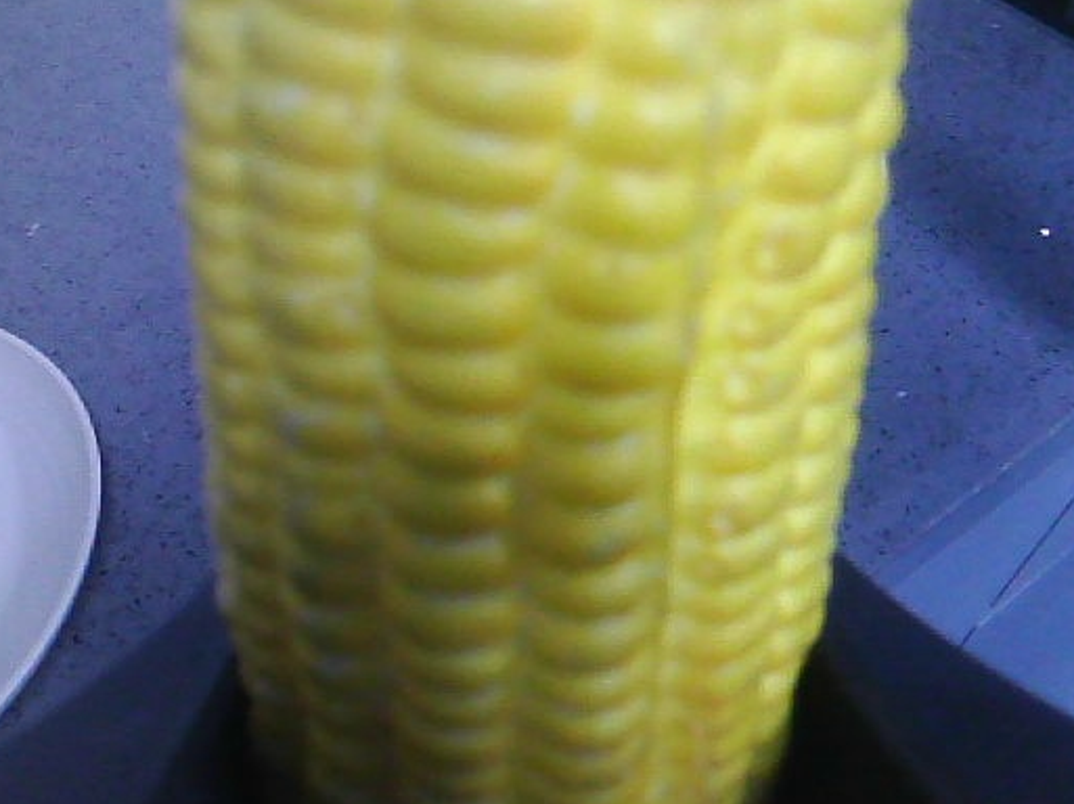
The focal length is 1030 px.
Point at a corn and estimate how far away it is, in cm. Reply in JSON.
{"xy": [541, 112], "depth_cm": 5.9}
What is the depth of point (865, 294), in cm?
7.7
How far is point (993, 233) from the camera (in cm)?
46.0
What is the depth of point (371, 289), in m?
0.064
